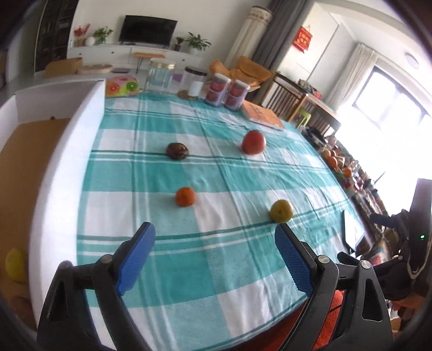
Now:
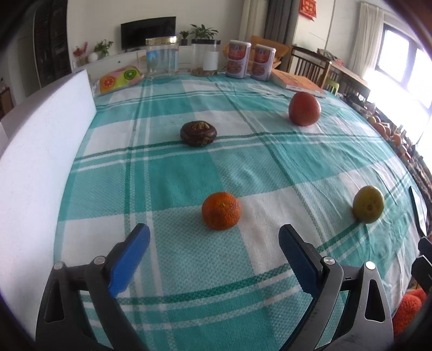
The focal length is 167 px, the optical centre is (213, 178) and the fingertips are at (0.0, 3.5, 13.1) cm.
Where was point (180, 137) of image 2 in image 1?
[166, 152]
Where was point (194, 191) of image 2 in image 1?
[172, 185]
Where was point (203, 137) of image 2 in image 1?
[180, 154]
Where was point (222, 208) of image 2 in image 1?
[186, 195]
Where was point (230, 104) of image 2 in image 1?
[201, 131]
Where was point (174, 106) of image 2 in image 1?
[162, 125]
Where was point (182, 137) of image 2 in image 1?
[167, 152]
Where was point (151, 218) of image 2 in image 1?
[148, 196]
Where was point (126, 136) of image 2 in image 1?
[129, 142]
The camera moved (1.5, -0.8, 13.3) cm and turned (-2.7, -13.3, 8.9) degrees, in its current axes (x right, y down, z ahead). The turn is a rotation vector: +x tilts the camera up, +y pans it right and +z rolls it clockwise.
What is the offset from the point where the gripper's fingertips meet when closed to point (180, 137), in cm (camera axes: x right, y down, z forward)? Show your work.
In image 1: (166, 152)
Lens distortion: too large to triangulate
Depth by eye ≈ 21.5 cm
Right of the camera ≈ -4.4 cm
Down from the camera ≈ -5.5 cm
Offset = (right, down, depth) − fingertips = (-4.4, -5.5, 21.5) − (0.0, 3.5, 13.1) = (-4.4, -9.0, 8.4) cm
Between the fingers? no
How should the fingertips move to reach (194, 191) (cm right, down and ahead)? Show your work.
In image 1: (172, 185)
Lens distortion: too large to triangulate
Depth by eye ≈ 16.2 cm
Right of the camera = (x − centre x) × depth ÷ focal length = (194 − 213) × 16.2 ÷ 167 = -1.8 cm
Down from the camera = (y − centre y) × depth ÷ focal length = (191 − 178) × 16.2 ÷ 167 = 1.3 cm
Offset = (right, down, depth) − fingertips = (-1.8, 1.3, 16.2) − (0.0, 3.5, 13.1) = (-1.8, -2.2, 3.1) cm
Between the fingers? no
